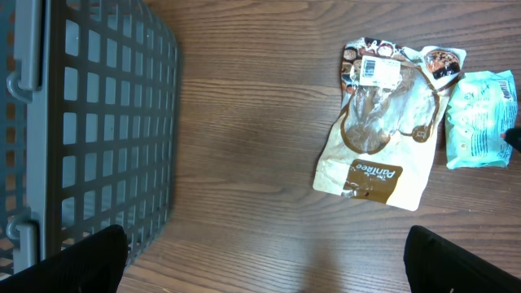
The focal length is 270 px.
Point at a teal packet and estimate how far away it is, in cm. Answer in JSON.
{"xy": [482, 108], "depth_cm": 33.2}
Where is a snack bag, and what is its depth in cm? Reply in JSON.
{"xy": [375, 162], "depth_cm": 37.1}
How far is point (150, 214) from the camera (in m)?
0.39
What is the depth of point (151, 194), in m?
0.39
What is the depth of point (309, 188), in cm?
41.8
